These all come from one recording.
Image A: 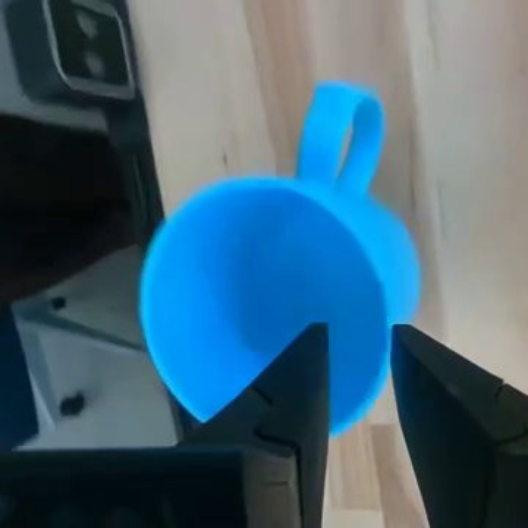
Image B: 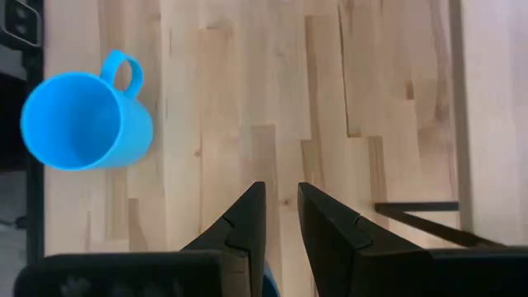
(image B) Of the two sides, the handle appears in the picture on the left.
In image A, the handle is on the right.
